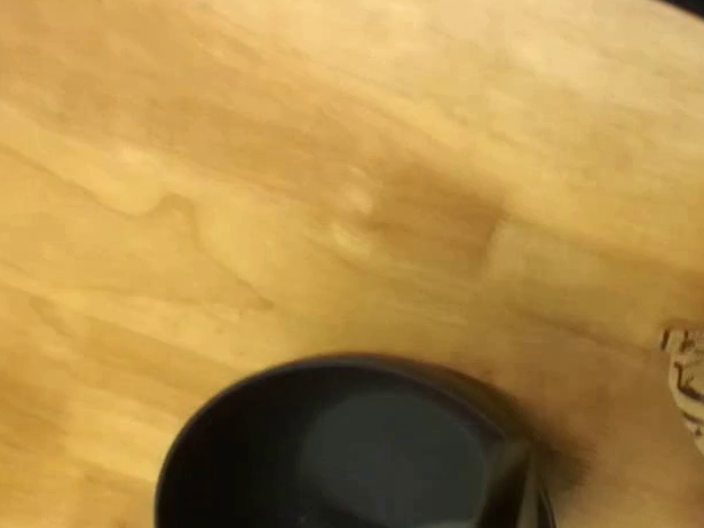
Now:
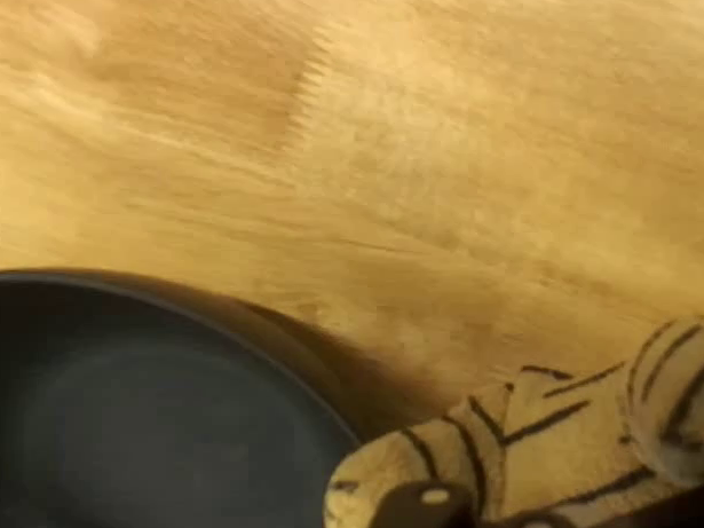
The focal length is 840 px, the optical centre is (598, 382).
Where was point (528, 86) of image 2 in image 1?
[639, 235]
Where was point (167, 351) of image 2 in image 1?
[395, 398]
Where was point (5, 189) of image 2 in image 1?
[306, 294]
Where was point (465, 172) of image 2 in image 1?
[595, 289]
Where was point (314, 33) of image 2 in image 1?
[504, 202]
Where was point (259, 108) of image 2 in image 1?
[466, 247]
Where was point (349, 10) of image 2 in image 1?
[527, 188]
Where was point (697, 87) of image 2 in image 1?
out of view
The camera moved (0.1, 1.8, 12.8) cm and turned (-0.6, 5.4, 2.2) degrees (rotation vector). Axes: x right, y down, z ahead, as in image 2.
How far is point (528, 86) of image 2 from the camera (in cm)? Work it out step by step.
In image 1: (639, 235)
Lens distortion: small
With the camera's turn undone = (639, 235) rotated by (0.6, -5.4, -2.2) degrees = (554, 226)
Disparity in y = 226 - 86 = 140 px
Pixels from centre = 226 - 382 = -156 px
Depth = (focal length * move down - pixels from centre * move ahead) / disparity = (840 * 1.8 - (-156) * 12.8) / 140 = (1512 - (-1996.8)) / 140 = 3508.8 / 140 = 25.1 cm
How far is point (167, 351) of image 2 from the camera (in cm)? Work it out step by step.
In image 1: (395, 398)
Lens distortion: small
With the camera's turn undone = (395, 398) rotated by (0.6, -5.4, -2.2) degrees = (310, 399)
Disparity in x = 310 - 167 = 143 px
Pixels from centre = 310 - 598 = -288 px
Depth = (focal length * move right - pixels from centre * move ahead) / disparity = (840 * 0.1 - (-288) * 12.8) / 143 = (84 - (-3686.4)) / 143 = 3770.4 / 143 = 26.4 cm
